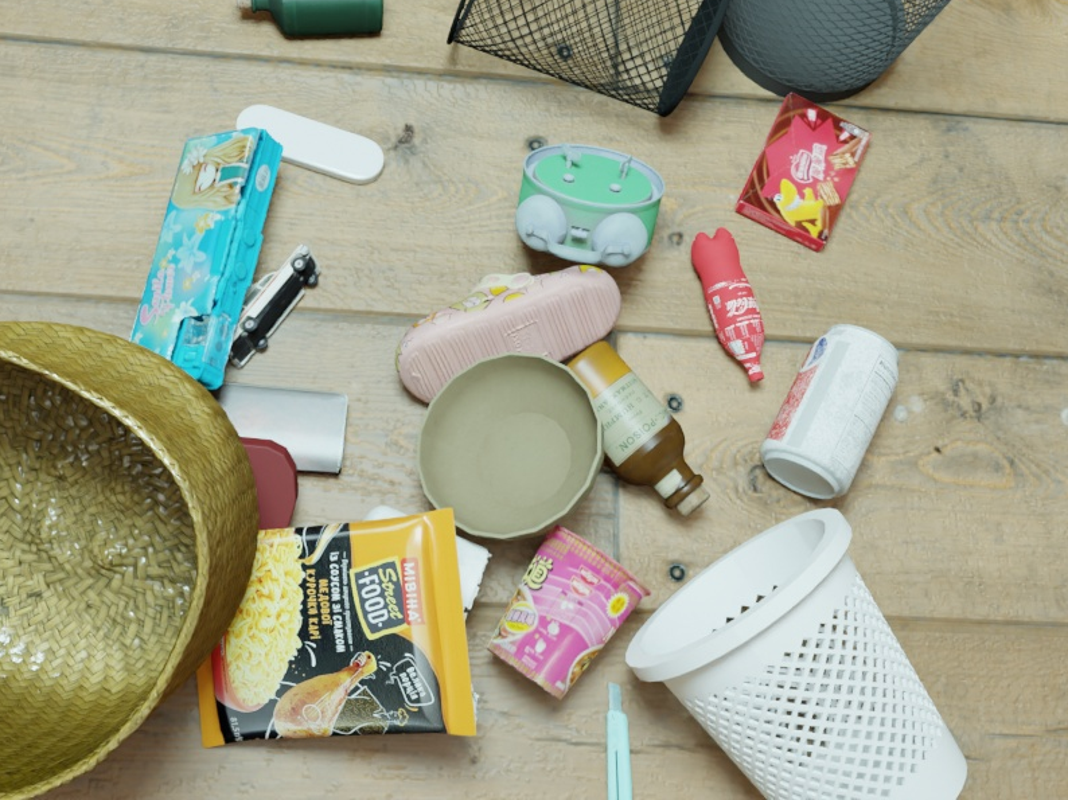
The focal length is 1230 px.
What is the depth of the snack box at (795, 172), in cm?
115.7
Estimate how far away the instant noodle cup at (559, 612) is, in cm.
96.0
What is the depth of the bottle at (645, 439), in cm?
102.5
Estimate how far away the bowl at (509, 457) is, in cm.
98.3
